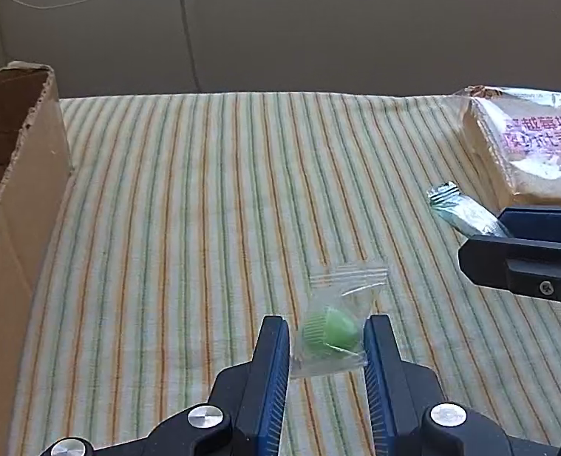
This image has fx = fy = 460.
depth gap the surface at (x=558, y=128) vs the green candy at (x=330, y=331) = 14 centimetres
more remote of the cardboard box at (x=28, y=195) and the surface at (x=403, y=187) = The surface at (x=403, y=187)
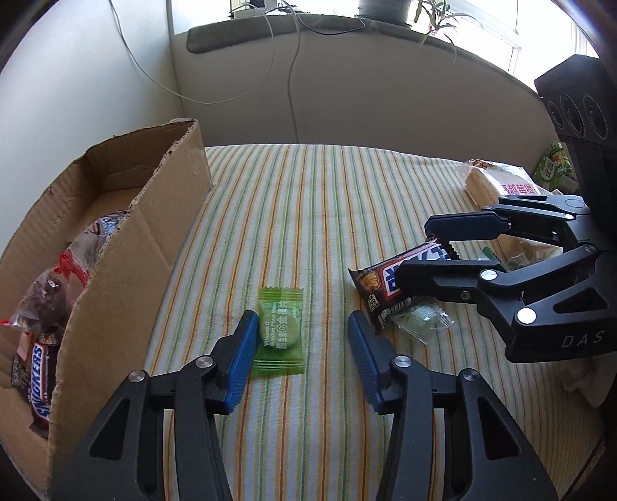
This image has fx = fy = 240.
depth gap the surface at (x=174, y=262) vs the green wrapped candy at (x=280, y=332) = 2 centimetres
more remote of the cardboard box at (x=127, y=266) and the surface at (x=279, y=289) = The surface at (x=279, y=289)
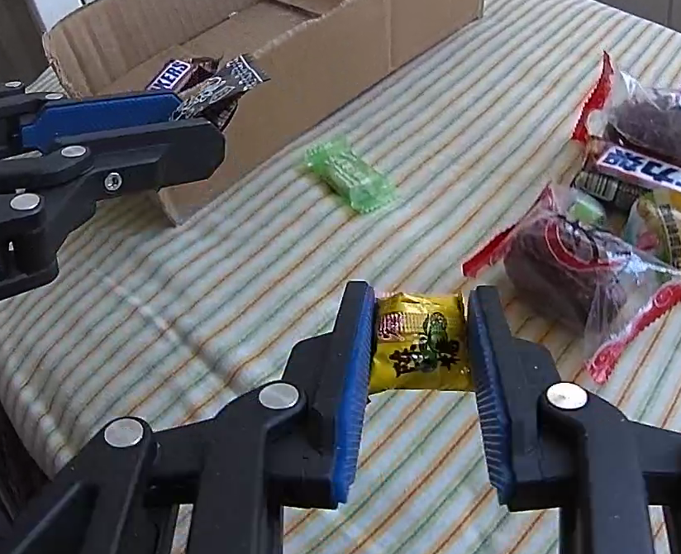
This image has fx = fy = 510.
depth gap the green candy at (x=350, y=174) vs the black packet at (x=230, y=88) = 8 centimetres
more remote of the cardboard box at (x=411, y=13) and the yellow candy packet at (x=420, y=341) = The cardboard box
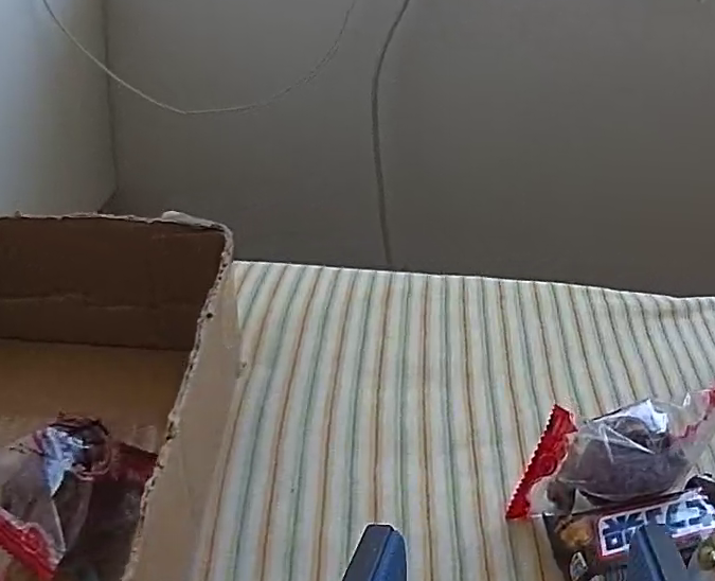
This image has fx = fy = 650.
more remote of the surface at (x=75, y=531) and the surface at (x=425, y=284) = The surface at (x=425, y=284)
